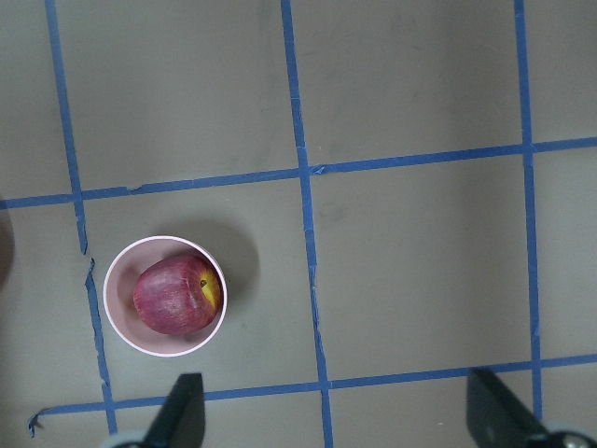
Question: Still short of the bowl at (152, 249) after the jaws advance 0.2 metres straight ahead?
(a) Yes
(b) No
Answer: (a) Yes

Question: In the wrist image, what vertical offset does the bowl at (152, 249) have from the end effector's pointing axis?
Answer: Up: 0.002 metres

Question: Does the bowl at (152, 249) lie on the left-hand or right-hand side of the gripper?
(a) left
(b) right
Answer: (a) left

